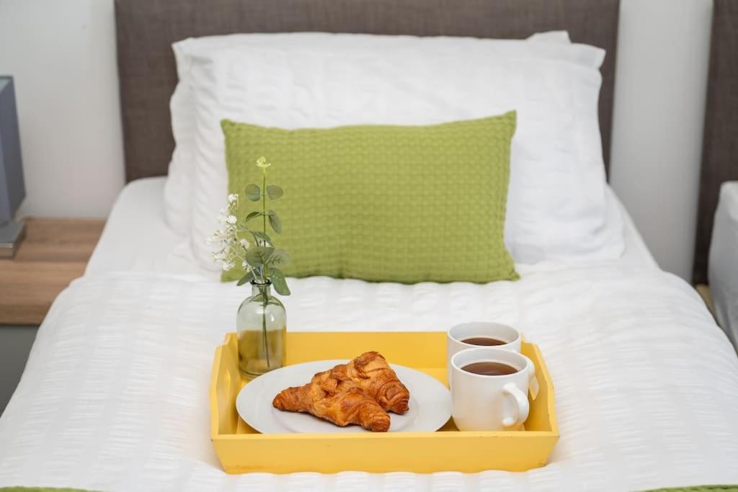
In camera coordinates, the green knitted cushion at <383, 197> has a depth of 225 cm.
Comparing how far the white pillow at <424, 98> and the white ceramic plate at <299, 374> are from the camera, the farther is the white pillow.
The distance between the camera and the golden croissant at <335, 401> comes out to 174 cm.
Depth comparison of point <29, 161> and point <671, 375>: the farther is point <29, 161>.
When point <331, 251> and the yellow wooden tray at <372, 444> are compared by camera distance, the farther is point <331, 251>.
